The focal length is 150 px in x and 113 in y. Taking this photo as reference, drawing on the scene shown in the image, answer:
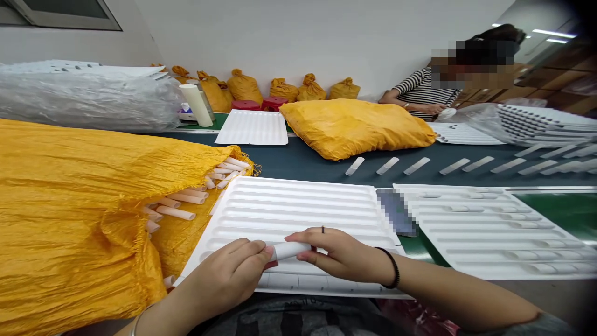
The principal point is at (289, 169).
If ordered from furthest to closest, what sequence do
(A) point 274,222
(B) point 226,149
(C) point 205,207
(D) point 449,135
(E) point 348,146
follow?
(D) point 449,135 > (E) point 348,146 > (B) point 226,149 > (C) point 205,207 > (A) point 274,222

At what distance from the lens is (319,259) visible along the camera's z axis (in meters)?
0.195

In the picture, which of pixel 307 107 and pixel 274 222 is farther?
pixel 307 107

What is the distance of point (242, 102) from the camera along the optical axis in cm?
162.6

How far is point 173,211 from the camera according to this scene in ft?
1.201

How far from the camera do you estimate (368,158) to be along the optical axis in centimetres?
66.1

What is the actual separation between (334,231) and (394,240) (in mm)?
230

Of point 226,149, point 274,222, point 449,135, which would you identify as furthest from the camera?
point 449,135

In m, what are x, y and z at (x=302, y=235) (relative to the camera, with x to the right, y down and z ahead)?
(0.019, 0.128, 0.214)

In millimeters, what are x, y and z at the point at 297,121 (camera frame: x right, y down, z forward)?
(38, -280, 654)

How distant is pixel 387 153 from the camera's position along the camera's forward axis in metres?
0.702

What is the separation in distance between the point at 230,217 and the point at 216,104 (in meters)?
1.831

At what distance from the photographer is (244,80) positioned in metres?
1.843

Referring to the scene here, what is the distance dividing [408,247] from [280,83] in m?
2.400

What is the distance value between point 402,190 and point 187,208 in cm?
65.5

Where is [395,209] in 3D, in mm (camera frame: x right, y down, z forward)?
(312, 158, 428)

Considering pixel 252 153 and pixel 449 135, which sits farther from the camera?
pixel 449 135

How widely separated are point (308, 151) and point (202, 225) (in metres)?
0.495

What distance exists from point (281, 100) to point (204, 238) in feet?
6.704

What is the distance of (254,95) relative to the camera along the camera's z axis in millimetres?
1932

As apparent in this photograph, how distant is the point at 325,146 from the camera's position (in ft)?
1.881

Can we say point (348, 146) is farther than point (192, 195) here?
Yes

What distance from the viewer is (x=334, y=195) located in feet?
1.392
